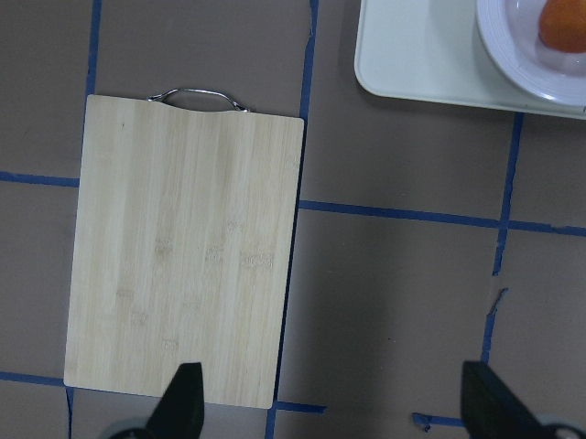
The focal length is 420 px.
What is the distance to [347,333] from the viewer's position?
1.608ft

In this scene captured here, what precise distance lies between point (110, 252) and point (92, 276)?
1.32 inches

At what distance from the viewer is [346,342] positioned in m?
0.49

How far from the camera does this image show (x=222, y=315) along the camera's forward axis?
47.3 cm

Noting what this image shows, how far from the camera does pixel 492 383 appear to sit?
0.419 feet

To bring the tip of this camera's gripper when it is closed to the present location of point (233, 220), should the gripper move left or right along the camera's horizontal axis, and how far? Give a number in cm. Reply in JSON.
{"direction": "left", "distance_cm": 8.2}

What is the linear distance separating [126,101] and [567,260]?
52.3 cm

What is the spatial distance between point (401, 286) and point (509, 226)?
0.457 ft

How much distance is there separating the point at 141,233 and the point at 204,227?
7.0cm

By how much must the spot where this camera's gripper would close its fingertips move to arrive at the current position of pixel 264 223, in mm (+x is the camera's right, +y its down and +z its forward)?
(-48, -53, 307)

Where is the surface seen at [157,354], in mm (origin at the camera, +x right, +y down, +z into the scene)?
(-157, 152, 474)

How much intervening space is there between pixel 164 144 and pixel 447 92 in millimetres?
316

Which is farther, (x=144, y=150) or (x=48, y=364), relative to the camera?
(x=48, y=364)

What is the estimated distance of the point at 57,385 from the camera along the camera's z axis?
49.2cm

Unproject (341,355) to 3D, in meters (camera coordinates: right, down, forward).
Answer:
(0.052, 0.159, 0.492)

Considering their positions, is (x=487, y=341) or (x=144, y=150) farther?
(x=487, y=341)

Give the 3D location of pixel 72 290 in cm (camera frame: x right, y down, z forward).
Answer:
(-25.0, 8.0, 47.2)

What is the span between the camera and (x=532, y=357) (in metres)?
0.49

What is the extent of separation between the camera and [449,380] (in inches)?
19.48

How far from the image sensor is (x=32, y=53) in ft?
1.53

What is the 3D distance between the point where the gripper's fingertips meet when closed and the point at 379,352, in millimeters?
356

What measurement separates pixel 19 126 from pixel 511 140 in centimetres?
55.1

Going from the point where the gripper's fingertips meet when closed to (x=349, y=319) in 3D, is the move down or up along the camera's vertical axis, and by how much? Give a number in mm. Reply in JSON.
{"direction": "down", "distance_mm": 58}

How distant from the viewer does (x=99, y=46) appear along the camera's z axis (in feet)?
1.53
